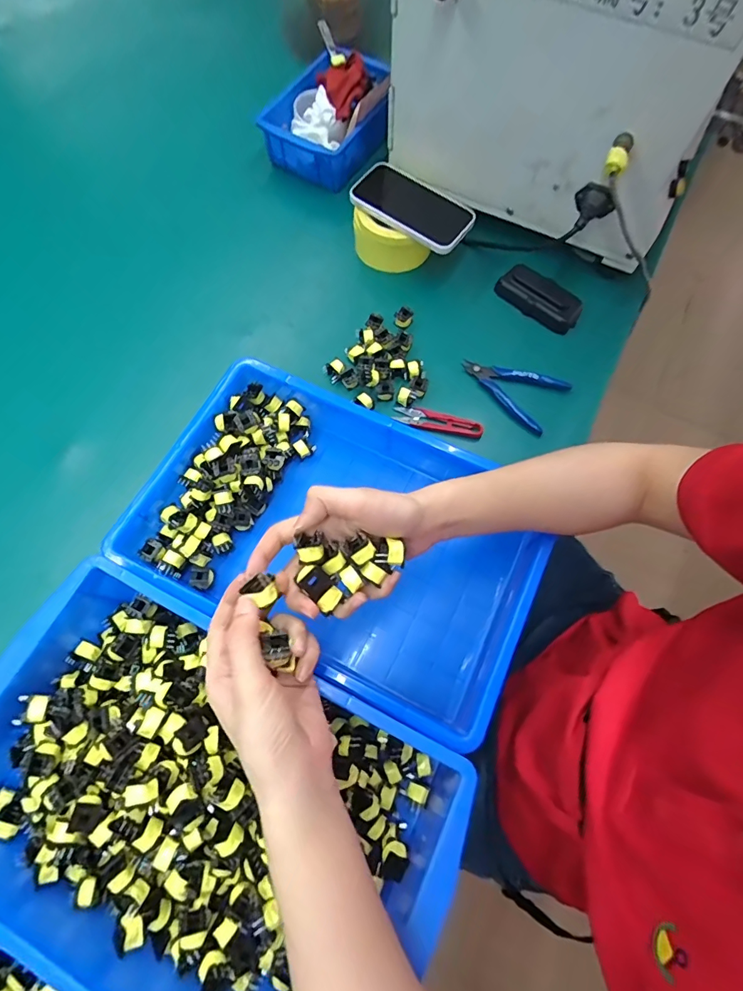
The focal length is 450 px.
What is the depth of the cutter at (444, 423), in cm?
52.3
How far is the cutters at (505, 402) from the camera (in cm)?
54.4
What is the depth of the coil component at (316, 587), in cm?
31.7
